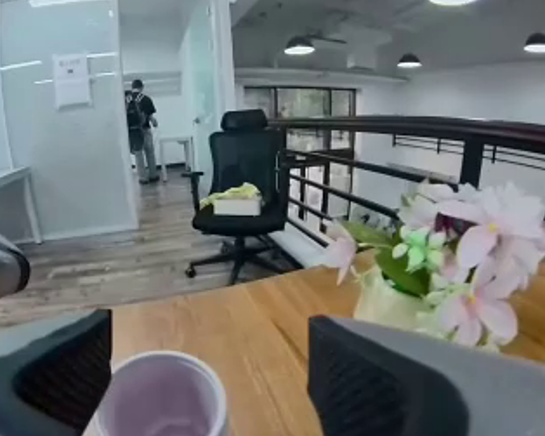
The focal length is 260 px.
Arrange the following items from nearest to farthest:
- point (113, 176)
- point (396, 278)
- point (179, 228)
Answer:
point (396, 278) < point (113, 176) < point (179, 228)

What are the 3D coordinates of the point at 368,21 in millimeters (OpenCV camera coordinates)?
(2200, -3903, 4618)

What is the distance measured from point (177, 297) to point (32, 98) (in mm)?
2534

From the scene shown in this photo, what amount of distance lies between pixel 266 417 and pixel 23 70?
2.817 m

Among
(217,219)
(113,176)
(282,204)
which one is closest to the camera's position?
(217,219)

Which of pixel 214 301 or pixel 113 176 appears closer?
pixel 214 301

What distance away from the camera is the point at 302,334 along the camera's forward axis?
11.72 inches

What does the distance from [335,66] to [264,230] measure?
541.3 cm

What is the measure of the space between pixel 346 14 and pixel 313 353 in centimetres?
621.2

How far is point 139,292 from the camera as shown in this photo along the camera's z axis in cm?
150.9

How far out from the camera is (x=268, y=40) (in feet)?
15.282

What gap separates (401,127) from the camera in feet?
3.418

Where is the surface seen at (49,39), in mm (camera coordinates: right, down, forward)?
(-1859, -1547, 1419)

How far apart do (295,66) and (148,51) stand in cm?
306.0

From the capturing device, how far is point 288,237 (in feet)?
6.979

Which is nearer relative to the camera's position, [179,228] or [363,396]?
[363,396]

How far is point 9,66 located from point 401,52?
6.955 m

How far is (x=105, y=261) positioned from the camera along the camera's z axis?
1.795m

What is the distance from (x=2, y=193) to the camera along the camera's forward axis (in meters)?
1.613

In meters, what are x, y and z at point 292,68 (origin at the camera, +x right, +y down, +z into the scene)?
(0.536, -3.105, 5.110)

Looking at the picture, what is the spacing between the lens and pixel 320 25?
4583 millimetres

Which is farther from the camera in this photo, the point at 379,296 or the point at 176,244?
the point at 176,244

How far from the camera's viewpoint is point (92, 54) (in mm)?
1661
